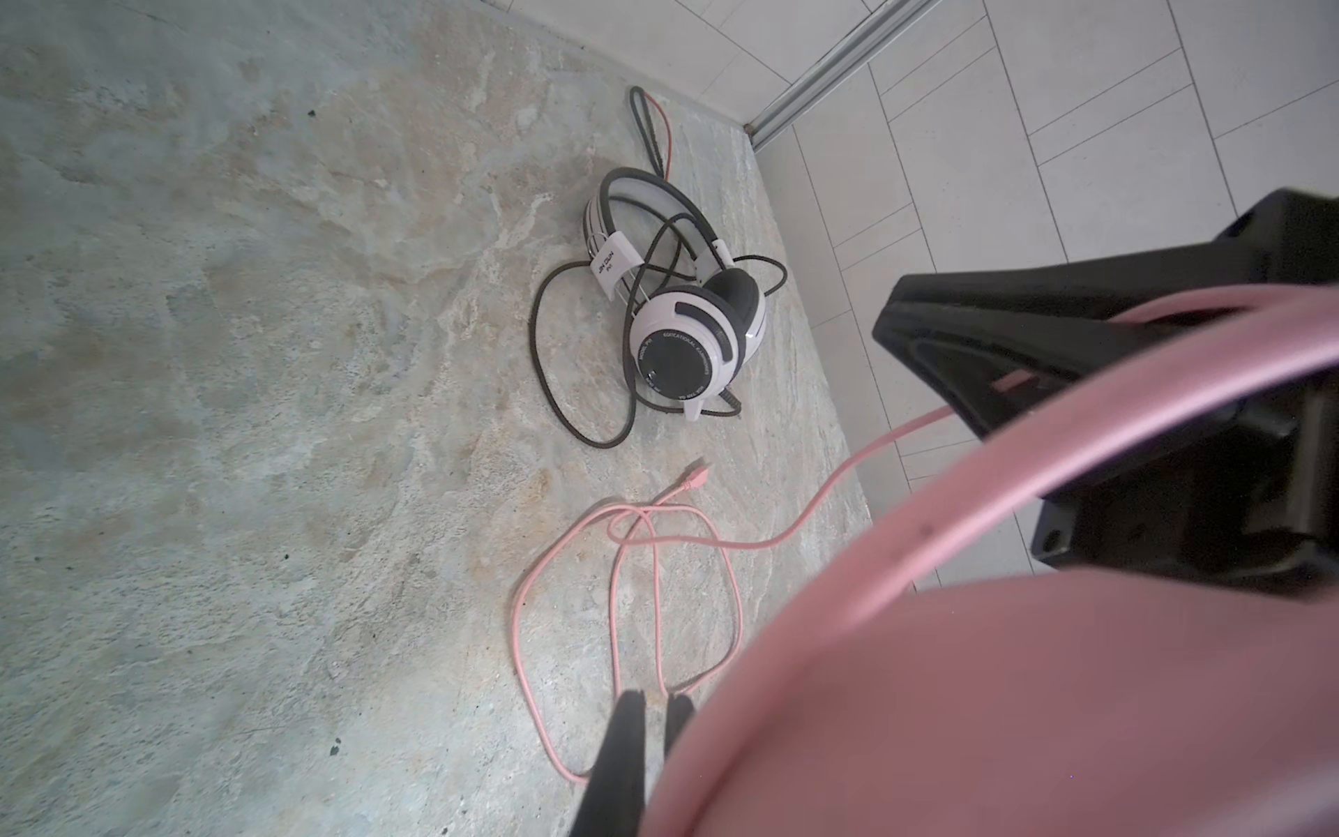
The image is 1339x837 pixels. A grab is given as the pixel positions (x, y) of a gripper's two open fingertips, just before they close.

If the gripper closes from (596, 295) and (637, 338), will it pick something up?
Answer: No

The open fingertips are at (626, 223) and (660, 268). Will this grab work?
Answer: Yes

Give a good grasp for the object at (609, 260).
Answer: [[625, 227], [659, 267]]

